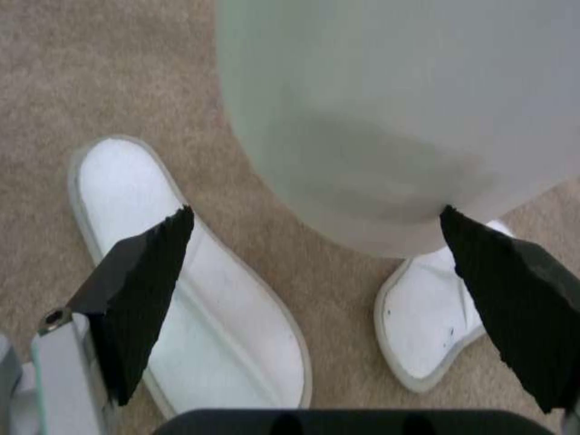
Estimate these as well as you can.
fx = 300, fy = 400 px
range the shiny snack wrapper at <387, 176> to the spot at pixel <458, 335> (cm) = can't see any shiny snack wrapper
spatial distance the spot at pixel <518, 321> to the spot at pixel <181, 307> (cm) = 22.8
